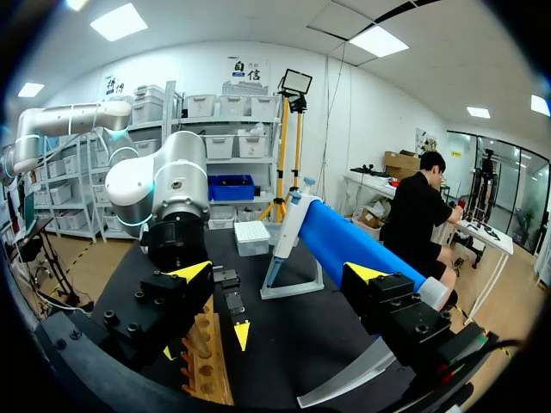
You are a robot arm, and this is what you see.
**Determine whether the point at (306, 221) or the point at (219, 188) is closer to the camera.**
The point at (306, 221)

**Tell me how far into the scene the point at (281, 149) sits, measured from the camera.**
~1.70 meters

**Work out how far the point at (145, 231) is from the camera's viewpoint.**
~0.22 meters

